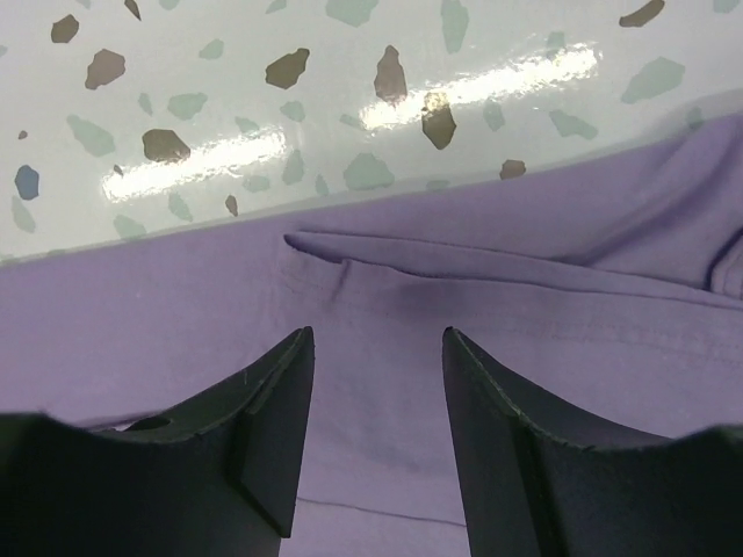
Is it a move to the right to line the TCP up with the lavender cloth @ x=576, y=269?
yes

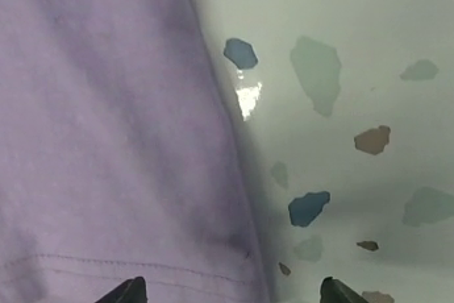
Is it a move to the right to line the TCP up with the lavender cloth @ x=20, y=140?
no

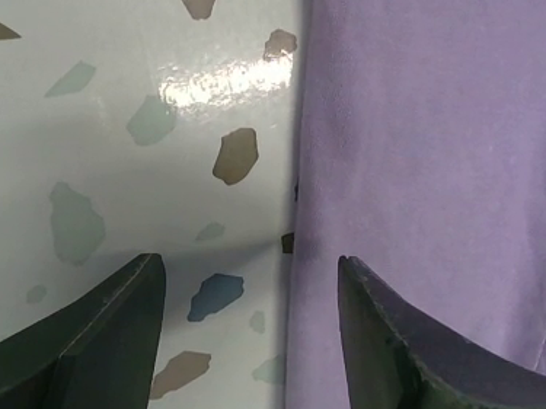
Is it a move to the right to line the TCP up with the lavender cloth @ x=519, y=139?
yes

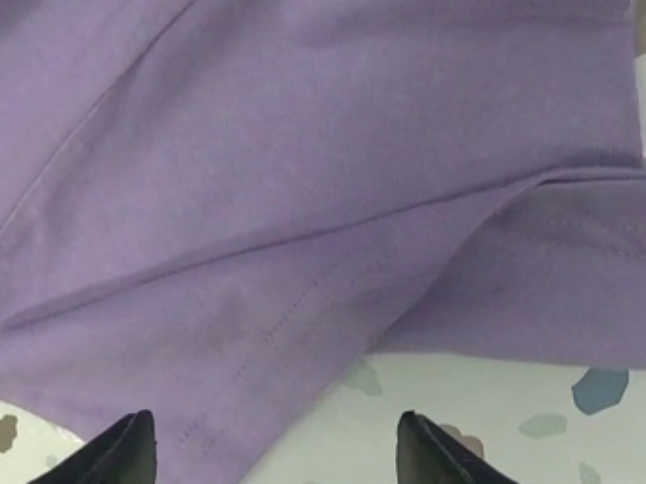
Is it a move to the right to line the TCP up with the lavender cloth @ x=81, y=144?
no

